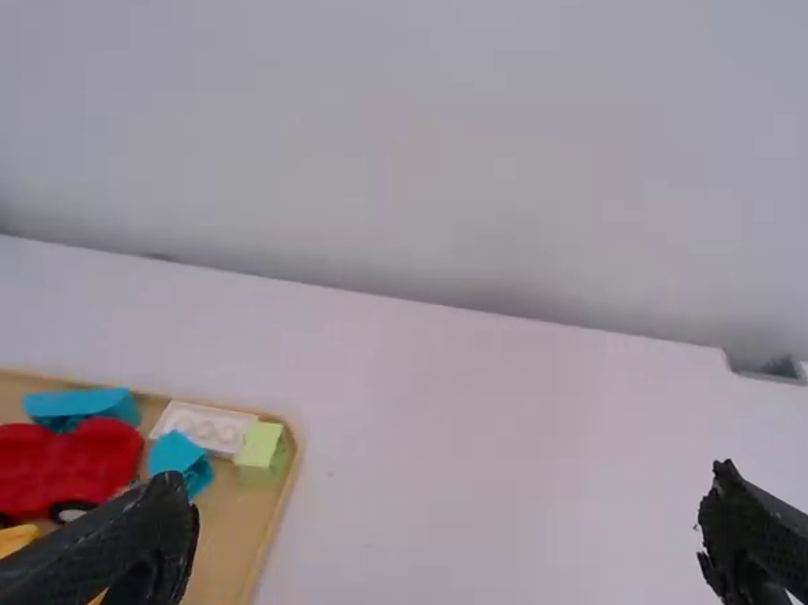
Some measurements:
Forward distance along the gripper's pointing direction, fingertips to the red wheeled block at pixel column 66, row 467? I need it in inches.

6.8 in

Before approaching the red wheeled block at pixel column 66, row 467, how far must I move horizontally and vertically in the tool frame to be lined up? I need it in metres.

left 0.229 m, down 0.151 m

